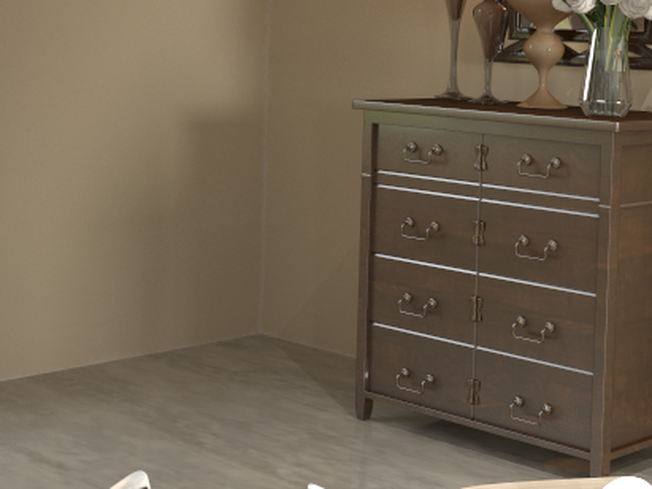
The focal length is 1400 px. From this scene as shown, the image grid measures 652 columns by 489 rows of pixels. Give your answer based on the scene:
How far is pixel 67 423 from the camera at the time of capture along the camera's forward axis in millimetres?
3621

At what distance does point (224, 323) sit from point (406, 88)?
997 millimetres

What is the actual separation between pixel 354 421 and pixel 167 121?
116 cm

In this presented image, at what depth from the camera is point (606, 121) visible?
2.95m

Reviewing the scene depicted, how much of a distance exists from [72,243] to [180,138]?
46 cm

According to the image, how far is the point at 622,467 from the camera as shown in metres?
3.25

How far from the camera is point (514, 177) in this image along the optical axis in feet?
10.5

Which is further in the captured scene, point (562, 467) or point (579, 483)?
point (562, 467)

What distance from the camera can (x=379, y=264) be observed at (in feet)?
11.7

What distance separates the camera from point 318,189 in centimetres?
436

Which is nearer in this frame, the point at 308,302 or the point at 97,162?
the point at 97,162

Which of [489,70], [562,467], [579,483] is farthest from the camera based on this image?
[489,70]

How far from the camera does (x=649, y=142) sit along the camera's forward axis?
3061 mm

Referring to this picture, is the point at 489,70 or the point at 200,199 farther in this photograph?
the point at 200,199

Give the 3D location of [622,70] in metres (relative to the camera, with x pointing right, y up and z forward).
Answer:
(0.66, 0.38, 3.06)

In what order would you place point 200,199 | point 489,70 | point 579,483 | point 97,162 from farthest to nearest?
1. point 200,199
2. point 97,162
3. point 489,70
4. point 579,483

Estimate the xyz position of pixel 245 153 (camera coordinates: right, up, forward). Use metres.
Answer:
(-0.25, 0.29, 4.48)

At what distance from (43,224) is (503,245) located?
1424 millimetres

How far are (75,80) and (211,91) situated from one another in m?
0.48

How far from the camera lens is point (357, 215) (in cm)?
424

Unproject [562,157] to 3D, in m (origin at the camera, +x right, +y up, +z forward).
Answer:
(0.52, 0.19, 3.09)

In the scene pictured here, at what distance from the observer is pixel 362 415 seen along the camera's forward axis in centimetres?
363

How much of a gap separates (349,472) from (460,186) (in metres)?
0.70
